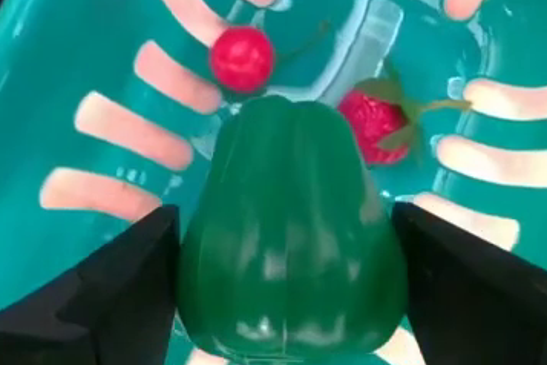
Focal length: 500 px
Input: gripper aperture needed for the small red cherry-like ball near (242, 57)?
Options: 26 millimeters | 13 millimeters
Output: 26 millimeters
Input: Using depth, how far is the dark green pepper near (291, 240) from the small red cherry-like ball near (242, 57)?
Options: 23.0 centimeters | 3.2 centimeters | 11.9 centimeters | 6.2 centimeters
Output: 11.9 centimeters
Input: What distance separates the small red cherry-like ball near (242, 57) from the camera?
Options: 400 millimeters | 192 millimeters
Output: 192 millimeters
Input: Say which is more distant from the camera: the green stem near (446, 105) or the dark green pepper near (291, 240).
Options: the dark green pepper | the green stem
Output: the green stem
